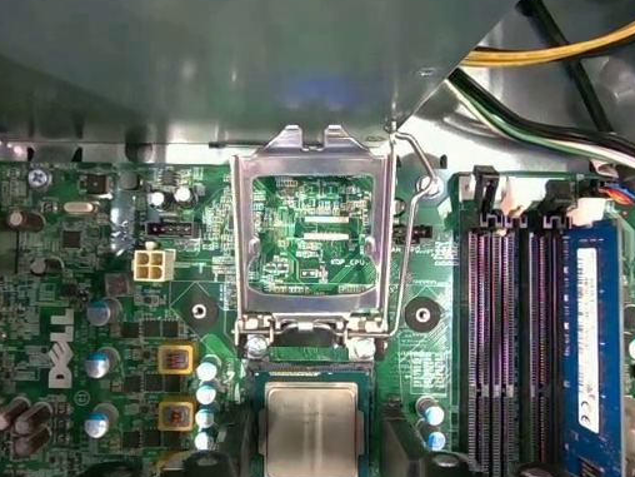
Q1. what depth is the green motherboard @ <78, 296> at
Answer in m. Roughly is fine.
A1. That's 0.16 m.

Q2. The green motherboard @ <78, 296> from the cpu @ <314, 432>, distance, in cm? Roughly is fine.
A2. Close to 9 cm.

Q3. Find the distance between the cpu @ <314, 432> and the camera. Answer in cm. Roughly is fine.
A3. I'd say 16 cm.

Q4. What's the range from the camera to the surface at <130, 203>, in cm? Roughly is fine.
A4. Somewhere near 16 cm.

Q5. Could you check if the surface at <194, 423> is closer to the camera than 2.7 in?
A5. no

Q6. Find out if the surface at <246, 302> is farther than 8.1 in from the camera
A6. no

